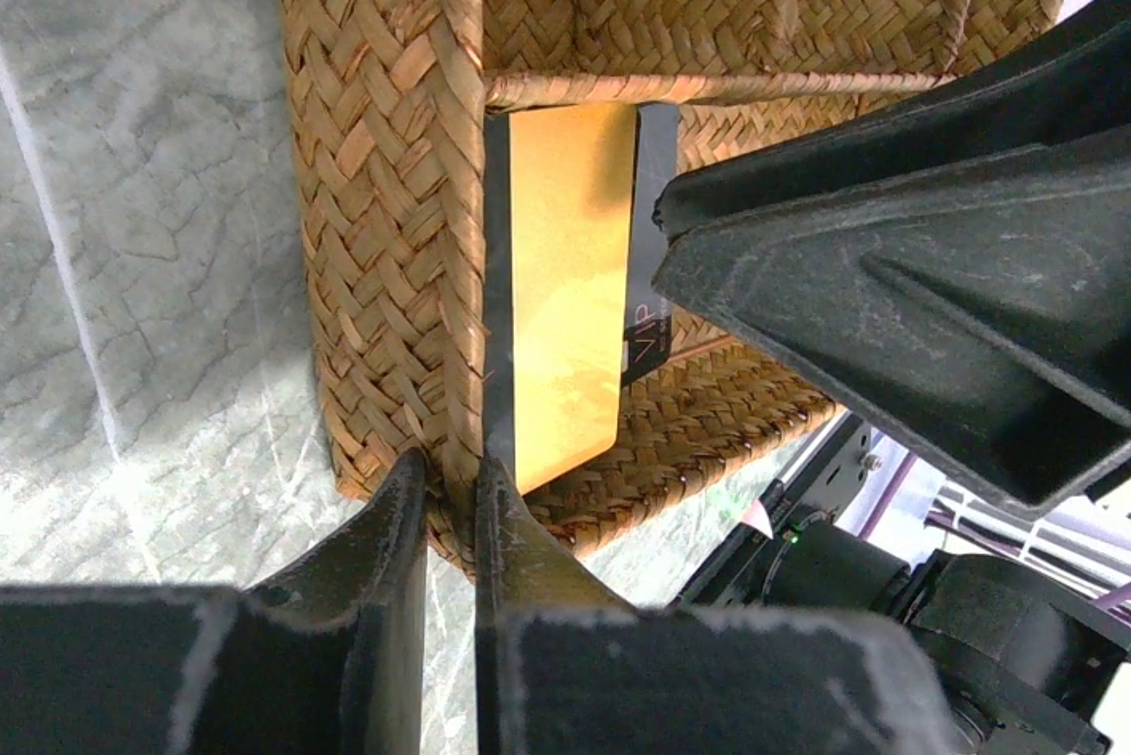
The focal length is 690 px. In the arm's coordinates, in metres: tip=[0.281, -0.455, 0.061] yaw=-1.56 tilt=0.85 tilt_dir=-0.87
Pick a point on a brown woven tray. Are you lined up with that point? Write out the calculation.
Brown woven tray: at (453, 64)
Spot straight below the gripper: (353, 403)
Error right in the image: about -0.012 m, ignoring height (the point only appears right of the landing spot because of the viewpoint)
Error up in the image: about 0.079 m
Image right, in the arm's axes = (cos(yaw), sin(yaw)) = (cos(-1.56), sin(-1.56)) = (0.011, -1.000)
Image up, in the arm's axes = (-sin(yaw), cos(yaw)) = (1.000, 0.011)
Move = error right * image right + error up * image up = -0.012 * (0.011, -1.000) + 0.079 * (1.000, 0.011) = (0.079, 0.013) m
Target = tip + move = (0.281, -0.455) + (0.079, 0.013) = (0.360, -0.442) m
Length of the move = sqrt(0.079^2 + 0.013^2) = 0.080 m
Lined up (within 0.02 m)? 0.080 >= 0.02, so no
